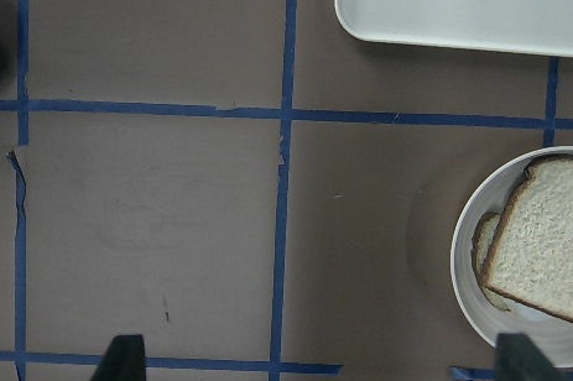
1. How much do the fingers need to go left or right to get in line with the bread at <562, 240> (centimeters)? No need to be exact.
right 23
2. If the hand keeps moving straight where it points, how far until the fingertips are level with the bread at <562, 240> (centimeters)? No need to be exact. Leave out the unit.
33
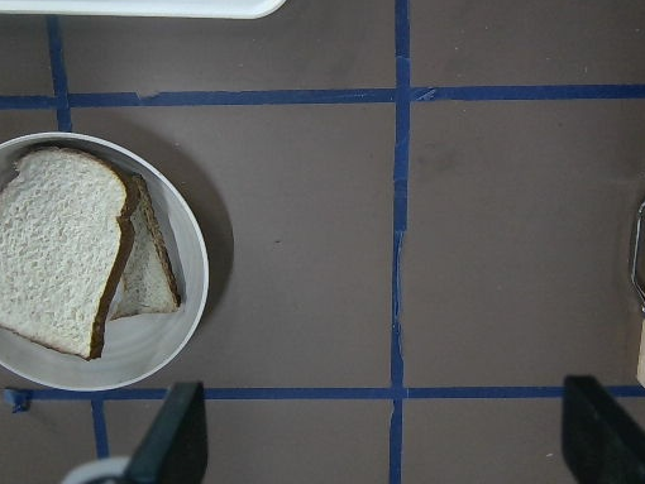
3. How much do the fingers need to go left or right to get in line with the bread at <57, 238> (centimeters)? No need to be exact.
left 21
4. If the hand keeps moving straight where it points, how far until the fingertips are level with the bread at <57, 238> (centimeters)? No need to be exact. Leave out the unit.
25
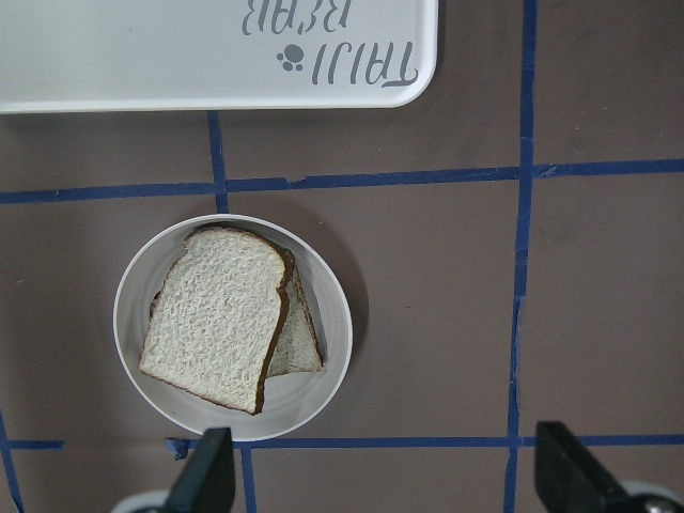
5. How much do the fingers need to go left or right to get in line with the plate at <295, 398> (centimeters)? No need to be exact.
left 6
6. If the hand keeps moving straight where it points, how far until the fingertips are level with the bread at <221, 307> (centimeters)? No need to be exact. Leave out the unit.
23
